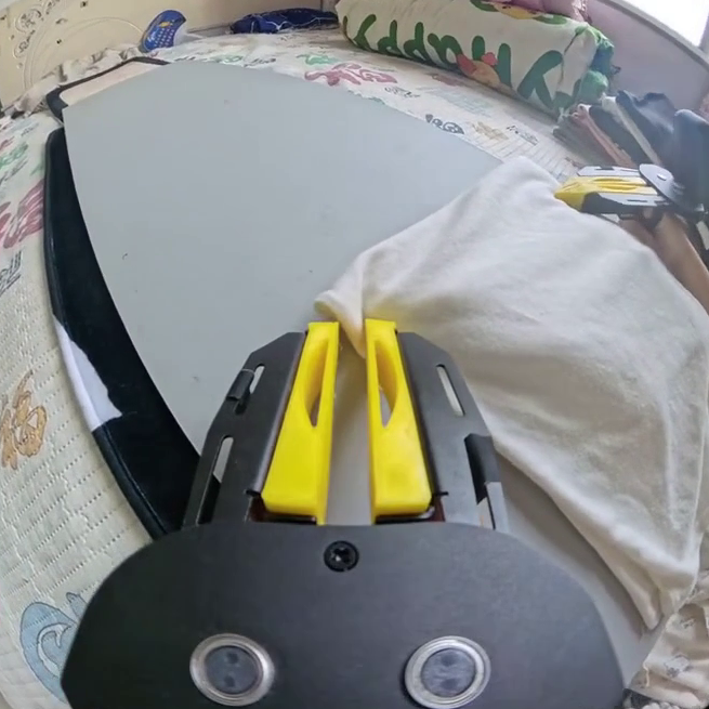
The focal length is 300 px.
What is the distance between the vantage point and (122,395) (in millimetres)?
170

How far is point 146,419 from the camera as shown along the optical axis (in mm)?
166

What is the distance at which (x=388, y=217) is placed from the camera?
26.4 cm

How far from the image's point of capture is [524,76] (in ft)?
1.826

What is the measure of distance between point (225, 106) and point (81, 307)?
43.3cm

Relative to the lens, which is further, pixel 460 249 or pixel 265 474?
pixel 460 249

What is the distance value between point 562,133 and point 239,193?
2.543 feet

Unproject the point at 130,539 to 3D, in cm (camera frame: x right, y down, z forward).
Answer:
(-13.7, 12.1, 14.0)

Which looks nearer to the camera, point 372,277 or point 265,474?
point 265,474

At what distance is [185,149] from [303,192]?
0.207 m

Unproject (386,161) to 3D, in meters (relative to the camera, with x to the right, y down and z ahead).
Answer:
(0.040, -0.228, 0.314)

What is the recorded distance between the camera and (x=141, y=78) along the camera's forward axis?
542mm

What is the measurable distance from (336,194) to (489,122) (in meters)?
0.472

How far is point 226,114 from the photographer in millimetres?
364

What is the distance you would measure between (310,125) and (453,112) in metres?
0.326

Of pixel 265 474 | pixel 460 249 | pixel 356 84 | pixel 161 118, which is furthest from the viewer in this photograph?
pixel 356 84

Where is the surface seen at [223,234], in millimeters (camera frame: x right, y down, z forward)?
(-116, -103, 237)

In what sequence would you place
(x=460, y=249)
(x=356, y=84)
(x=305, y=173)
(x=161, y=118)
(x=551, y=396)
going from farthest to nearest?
(x=356, y=84) → (x=161, y=118) → (x=305, y=173) → (x=460, y=249) → (x=551, y=396)

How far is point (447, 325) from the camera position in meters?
0.181

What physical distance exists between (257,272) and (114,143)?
1.417 feet

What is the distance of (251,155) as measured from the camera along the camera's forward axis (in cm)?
30.1

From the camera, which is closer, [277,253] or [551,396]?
[551,396]

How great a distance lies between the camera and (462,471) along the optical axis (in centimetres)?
7.0
